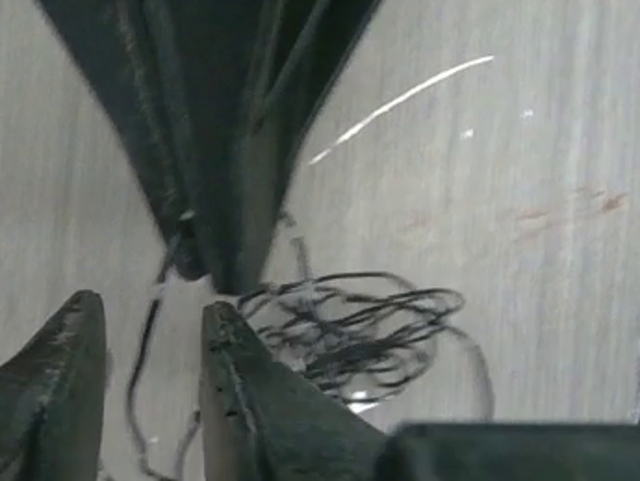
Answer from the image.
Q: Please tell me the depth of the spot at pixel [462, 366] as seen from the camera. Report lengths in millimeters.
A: approximately 323 mm
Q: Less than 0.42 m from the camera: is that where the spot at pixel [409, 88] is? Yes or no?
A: yes
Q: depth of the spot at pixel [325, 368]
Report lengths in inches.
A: approximately 12.7 in
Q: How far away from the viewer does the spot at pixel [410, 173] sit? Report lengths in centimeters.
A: approximately 32.6 cm
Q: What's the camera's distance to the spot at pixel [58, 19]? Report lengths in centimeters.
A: approximately 9.8 cm
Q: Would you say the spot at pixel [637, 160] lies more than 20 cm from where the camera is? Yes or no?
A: yes
